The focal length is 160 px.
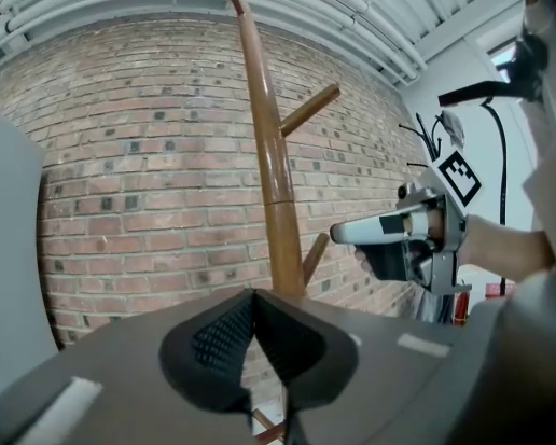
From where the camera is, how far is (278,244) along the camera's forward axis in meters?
0.16

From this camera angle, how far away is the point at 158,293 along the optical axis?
362mm

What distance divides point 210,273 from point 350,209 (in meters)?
0.61

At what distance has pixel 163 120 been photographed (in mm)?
386

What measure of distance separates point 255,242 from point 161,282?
0.990 feet

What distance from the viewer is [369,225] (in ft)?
0.53

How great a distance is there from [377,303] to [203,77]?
1315 millimetres

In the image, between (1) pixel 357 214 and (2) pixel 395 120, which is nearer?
(1) pixel 357 214

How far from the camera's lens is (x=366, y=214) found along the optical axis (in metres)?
0.74

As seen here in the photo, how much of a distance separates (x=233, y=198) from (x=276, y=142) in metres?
0.34

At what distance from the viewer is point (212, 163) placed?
454mm

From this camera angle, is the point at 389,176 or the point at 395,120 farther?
the point at 395,120

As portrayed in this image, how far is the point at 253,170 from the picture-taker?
51.1cm

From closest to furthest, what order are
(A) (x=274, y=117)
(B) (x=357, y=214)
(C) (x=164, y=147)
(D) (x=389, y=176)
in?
(A) (x=274, y=117), (C) (x=164, y=147), (B) (x=357, y=214), (D) (x=389, y=176)

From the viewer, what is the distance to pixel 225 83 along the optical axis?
487 mm

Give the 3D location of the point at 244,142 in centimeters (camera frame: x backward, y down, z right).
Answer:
(-50.3, -27.1, -11.1)

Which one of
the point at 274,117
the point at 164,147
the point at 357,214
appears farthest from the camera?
the point at 357,214

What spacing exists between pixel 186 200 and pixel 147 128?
28.2cm

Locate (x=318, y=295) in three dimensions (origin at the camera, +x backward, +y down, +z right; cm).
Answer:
(-59.2, 27.6, 15.6)

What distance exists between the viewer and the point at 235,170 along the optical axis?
48.4 cm

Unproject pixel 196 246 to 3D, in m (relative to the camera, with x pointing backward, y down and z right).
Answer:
(-0.421, 0.070, -0.228)

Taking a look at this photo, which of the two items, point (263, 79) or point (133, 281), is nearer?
point (263, 79)

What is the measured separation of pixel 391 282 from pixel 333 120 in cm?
93.3
